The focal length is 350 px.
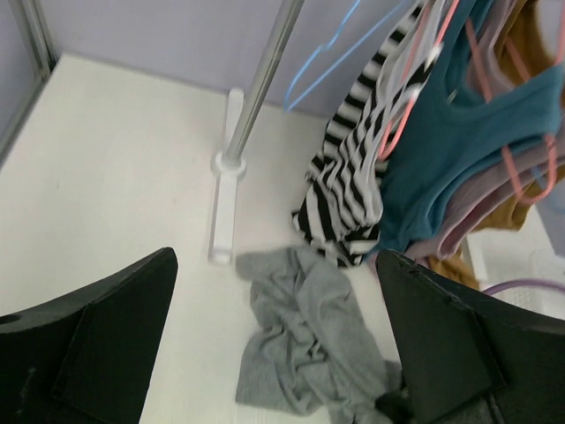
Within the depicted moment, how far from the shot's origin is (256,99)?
0.470 meters

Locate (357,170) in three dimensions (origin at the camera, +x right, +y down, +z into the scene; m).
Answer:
(0.091, -0.056, 0.428)

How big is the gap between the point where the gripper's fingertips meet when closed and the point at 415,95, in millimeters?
229

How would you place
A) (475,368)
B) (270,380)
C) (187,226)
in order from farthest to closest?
(187,226) → (270,380) → (475,368)

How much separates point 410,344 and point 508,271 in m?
0.747

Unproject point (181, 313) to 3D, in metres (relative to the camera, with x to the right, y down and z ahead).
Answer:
(-0.143, 0.137, 0.480)

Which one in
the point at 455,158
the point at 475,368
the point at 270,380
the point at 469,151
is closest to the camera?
the point at 475,368

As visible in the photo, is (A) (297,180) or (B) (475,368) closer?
(B) (475,368)

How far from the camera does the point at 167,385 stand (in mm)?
433

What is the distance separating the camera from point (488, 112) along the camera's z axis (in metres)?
0.384

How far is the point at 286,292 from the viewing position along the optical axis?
1.657 feet

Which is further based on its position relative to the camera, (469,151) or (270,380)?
(270,380)

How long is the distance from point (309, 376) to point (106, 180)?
42.4 centimetres

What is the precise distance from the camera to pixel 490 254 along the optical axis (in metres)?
0.727

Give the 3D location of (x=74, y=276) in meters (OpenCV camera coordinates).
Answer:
(-0.283, 0.082, 0.461)

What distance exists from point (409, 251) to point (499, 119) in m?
0.242

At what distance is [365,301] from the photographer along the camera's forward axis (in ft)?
1.903

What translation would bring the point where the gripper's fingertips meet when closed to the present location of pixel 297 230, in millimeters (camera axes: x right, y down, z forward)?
(25, 7, 456)

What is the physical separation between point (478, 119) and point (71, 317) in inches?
17.47

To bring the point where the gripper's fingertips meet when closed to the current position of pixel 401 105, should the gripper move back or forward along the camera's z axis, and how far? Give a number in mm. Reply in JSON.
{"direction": "forward", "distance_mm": 165}

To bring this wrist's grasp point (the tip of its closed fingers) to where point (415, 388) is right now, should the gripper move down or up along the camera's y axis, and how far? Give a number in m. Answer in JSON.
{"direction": "down", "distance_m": 0.038}

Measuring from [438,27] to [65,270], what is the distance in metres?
0.524

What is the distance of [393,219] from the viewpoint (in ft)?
1.940

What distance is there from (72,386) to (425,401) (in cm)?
9.7

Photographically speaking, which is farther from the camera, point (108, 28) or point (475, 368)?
point (108, 28)

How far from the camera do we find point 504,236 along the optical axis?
77.2 cm

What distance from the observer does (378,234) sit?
1.967ft
